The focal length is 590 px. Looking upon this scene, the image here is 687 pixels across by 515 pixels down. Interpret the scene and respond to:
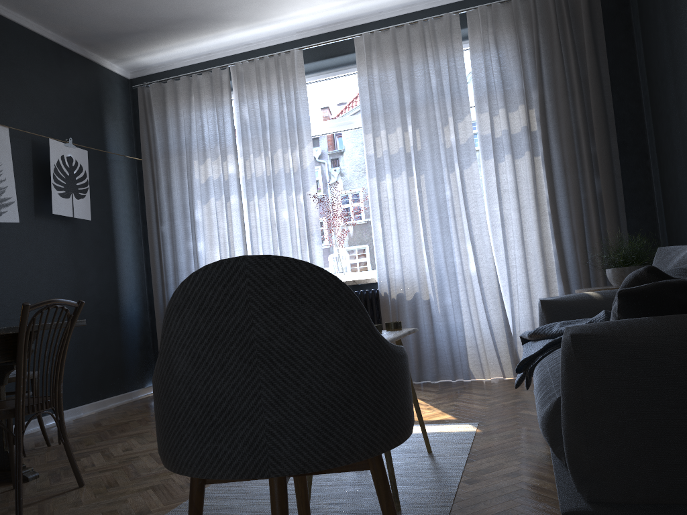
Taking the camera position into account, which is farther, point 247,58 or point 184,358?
point 247,58

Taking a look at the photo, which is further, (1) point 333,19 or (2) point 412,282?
(1) point 333,19

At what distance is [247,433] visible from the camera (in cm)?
122

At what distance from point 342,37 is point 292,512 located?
4.07 meters

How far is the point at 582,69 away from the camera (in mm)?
4293

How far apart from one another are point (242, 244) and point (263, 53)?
66.4 inches

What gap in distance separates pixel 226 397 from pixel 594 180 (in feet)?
12.1

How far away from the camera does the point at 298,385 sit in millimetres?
1219

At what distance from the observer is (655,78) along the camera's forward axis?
389 centimetres

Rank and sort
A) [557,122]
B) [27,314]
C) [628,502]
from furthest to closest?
[557,122]
[27,314]
[628,502]

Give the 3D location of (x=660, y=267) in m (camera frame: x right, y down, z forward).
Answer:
(1.45, 0.00, 2.72)

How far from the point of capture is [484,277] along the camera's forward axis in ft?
14.3

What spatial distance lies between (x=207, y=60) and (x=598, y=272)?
12.3 feet

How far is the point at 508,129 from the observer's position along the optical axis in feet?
14.4

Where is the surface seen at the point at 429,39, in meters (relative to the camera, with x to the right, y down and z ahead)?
(0.67, -1.76, 4.60)

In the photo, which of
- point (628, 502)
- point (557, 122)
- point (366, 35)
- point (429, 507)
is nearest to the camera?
point (628, 502)

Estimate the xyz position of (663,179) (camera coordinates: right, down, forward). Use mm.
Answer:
(2151, -590, 4003)

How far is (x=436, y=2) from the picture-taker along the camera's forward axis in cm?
475

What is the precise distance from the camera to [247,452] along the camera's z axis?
4.00ft

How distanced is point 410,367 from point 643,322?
342cm

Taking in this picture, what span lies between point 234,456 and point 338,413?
231 millimetres

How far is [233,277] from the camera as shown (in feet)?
3.89

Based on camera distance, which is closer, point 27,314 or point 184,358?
point 184,358
